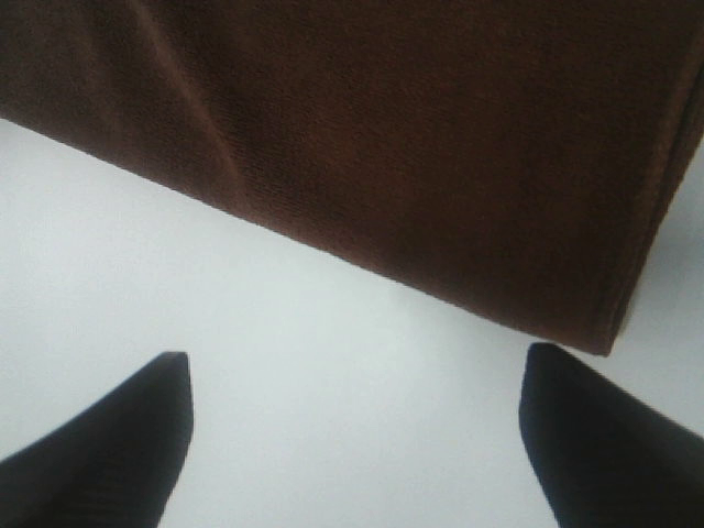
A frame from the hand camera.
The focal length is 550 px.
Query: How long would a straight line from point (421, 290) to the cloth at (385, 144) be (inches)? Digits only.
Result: 2
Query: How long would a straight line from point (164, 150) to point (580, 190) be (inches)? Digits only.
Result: 6
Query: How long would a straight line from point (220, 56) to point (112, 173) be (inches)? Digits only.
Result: 3
